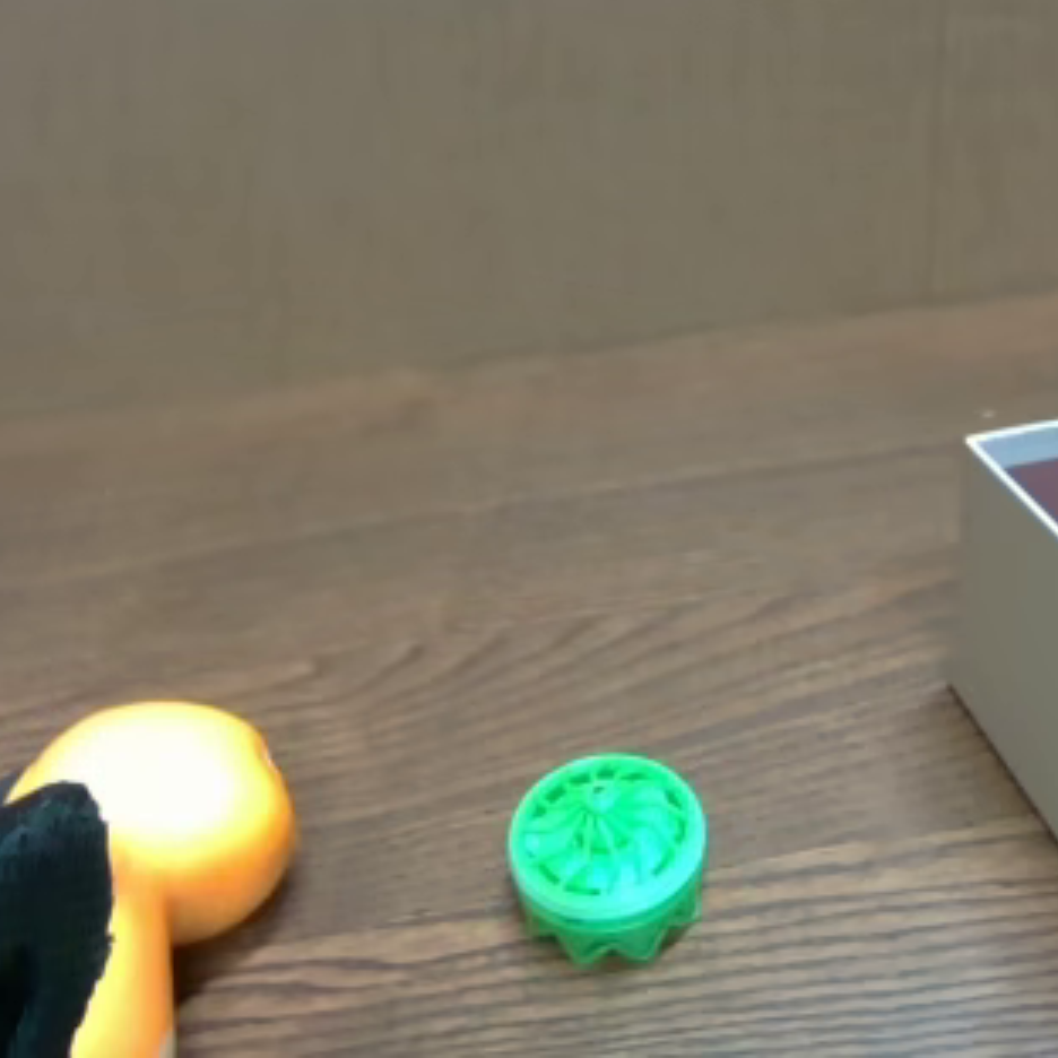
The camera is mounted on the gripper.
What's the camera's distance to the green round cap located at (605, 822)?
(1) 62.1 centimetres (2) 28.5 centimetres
2

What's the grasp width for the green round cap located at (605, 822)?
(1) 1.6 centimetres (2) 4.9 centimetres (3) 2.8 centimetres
2

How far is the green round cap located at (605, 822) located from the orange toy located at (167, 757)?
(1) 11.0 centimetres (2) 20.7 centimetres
1

